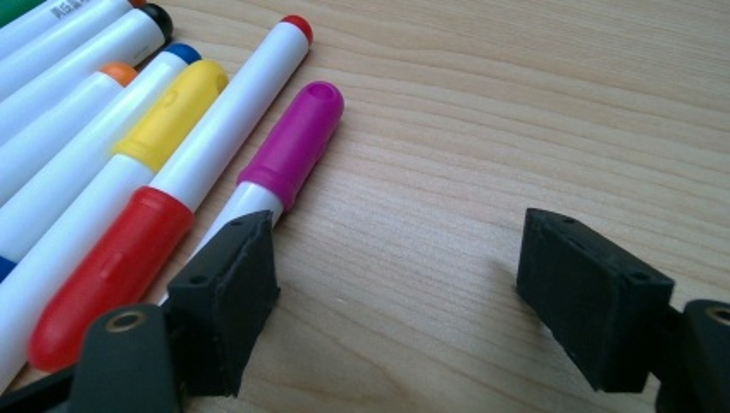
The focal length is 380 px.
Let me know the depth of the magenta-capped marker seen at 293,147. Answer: 11.2 centimetres.
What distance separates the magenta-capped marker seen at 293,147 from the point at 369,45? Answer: 7.2 centimetres.
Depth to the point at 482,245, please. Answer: 11.2 centimetres.
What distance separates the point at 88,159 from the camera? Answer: 11.3 centimetres.
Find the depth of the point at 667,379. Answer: 6.1 centimetres.
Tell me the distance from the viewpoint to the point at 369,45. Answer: 15.8 centimetres.
